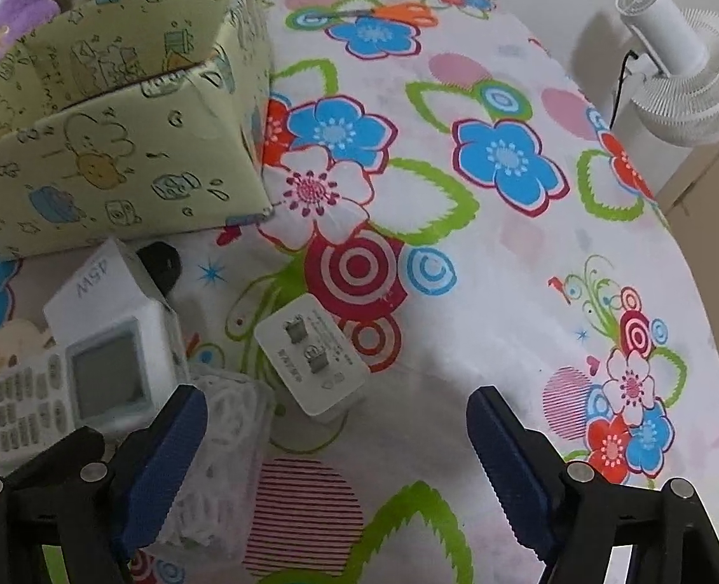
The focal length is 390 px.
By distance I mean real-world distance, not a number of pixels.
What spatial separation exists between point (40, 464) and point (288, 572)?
111 millimetres

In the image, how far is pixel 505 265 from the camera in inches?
7.87

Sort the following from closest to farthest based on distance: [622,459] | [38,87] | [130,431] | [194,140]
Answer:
[130,431]
[194,140]
[622,459]
[38,87]

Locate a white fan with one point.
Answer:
[688,68]

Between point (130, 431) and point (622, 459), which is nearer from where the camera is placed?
point (130, 431)

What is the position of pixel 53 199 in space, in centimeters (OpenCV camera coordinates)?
(-15.1, -4.6, 14.6)

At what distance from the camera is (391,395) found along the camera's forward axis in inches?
6.73

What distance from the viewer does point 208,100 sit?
12.3 cm

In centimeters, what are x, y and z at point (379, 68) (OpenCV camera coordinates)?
(1.8, -17.3, 26.9)

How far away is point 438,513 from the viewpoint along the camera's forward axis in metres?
0.149

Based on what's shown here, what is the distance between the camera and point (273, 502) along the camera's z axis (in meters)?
0.149

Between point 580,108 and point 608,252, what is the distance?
147 mm

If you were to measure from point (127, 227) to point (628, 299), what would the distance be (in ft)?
0.945

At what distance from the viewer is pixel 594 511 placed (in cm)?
5.9

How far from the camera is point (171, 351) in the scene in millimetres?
127

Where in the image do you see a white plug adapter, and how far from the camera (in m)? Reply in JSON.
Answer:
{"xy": [313, 361], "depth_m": 0.133}

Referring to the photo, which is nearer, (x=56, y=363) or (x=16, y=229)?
(x=56, y=363)

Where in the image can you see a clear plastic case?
[225,455]

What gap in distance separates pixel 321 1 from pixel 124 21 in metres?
0.219

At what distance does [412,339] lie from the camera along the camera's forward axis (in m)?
0.182
